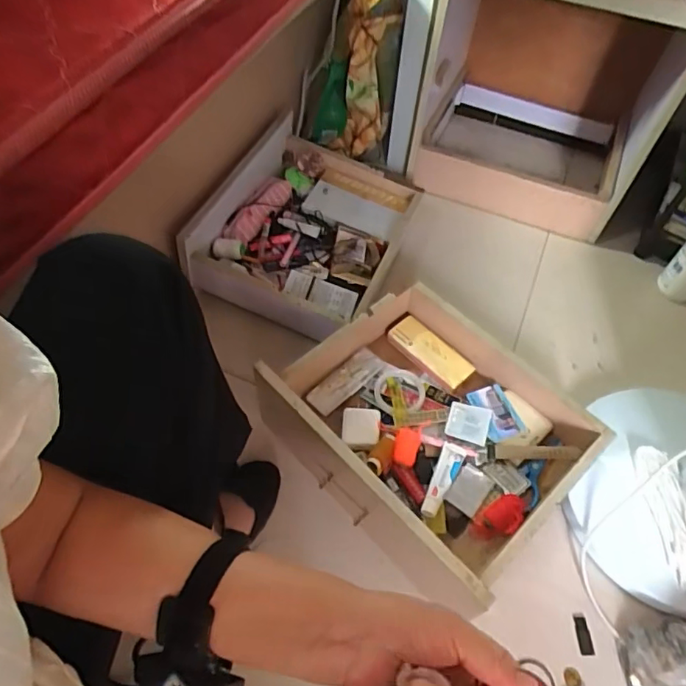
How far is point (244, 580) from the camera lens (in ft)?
1.132

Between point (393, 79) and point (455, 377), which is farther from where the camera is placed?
point (393, 79)

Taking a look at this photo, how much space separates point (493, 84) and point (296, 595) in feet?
4.076

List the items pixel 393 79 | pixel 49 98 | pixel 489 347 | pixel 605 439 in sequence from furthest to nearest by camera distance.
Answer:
pixel 393 79 > pixel 489 347 > pixel 605 439 > pixel 49 98

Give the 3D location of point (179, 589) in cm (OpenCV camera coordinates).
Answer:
(-10.5, 15.8, 34.4)

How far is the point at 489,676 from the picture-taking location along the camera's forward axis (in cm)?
31.7

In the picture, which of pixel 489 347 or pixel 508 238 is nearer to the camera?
pixel 489 347

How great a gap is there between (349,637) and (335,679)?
27mm

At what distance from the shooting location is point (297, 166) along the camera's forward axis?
107.0 cm

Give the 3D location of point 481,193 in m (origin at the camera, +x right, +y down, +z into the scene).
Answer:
(0.286, -0.309, 1.104)

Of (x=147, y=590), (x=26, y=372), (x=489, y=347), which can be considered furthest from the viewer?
(x=489, y=347)

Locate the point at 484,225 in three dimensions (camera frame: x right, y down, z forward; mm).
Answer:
(291, -241, 1099)

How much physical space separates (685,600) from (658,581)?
0.119 feet

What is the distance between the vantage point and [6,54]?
0.518 m

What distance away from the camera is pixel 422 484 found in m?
0.732

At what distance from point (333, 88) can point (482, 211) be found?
1.275 feet

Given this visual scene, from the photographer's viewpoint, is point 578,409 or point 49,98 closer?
point 49,98

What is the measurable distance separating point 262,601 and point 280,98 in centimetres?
99.5

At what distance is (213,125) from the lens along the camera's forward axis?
798mm

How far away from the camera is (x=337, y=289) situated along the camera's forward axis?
913mm

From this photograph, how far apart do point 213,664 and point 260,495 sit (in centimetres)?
39.4

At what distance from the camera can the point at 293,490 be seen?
0.754 metres

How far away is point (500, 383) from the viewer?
0.824 metres
